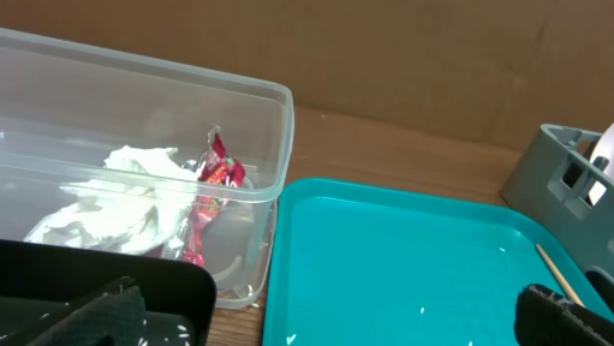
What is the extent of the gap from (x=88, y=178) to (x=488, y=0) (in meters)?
0.53

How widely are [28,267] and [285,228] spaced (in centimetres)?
18.5

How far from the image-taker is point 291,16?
547 millimetres

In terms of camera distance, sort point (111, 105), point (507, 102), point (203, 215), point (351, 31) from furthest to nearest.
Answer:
point (507, 102), point (351, 31), point (111, 105), point (203, 215)

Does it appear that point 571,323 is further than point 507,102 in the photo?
No

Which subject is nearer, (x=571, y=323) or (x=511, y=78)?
(x=571, y=323)

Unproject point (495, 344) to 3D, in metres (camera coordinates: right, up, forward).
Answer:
(0.147, -0.133, 0.297)

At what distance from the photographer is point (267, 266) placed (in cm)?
31.2

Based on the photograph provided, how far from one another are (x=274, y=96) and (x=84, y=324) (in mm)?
314

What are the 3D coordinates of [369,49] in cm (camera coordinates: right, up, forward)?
(9.2, 18.1, 56.4)

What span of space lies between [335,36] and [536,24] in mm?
288

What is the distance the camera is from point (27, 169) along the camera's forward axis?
0.727 feet

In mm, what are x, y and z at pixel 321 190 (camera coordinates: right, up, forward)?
(16, -18, 412)

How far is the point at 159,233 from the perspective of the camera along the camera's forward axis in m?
0.28

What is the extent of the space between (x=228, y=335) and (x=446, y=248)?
22.6 cm

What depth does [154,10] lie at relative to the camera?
559 mm

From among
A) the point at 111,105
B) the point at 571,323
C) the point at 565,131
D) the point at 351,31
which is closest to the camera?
the point at 571,323

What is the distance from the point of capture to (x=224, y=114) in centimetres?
39.1

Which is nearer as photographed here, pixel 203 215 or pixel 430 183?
pixel 203 215

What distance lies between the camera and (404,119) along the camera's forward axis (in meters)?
0.62

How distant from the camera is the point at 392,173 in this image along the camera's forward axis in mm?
493

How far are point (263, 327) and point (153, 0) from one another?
0.49 metres

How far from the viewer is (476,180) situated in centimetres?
52.2
